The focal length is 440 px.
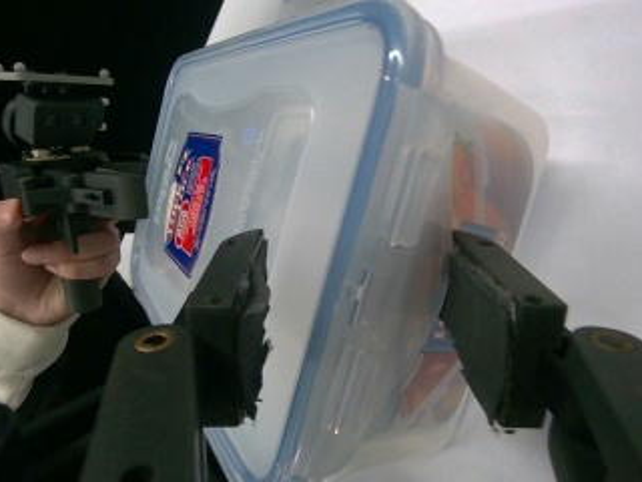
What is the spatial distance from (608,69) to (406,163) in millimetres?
107

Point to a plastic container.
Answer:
(484, 189)

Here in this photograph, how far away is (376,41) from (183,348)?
0.216ft

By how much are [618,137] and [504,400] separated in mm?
105

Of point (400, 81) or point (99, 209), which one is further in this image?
point (99, 209)

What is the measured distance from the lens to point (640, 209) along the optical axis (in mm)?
124

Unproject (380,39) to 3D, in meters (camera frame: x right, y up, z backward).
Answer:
(0.011, 0.039, -0.083)

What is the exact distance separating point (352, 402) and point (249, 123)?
0.336ft

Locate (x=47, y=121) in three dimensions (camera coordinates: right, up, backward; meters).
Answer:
(-0.181, 0.079, -0.285)

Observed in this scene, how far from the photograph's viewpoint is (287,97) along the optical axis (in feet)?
0.396

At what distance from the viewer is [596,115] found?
0.466ft

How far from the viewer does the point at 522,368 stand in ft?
0.230

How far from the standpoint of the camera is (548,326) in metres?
0.068

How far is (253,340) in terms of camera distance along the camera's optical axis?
78mm

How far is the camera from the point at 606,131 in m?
0.138

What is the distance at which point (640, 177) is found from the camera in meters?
0.126

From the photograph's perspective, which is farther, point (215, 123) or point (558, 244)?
point (215, 123)

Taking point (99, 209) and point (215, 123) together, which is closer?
point (215, 123)
